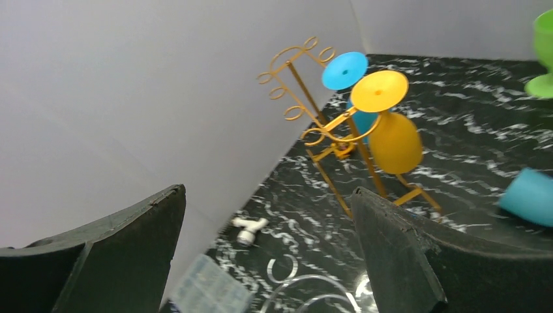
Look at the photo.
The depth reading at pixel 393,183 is 67 cm.
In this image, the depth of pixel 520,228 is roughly 50 cm.
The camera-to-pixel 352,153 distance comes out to 78 cm.
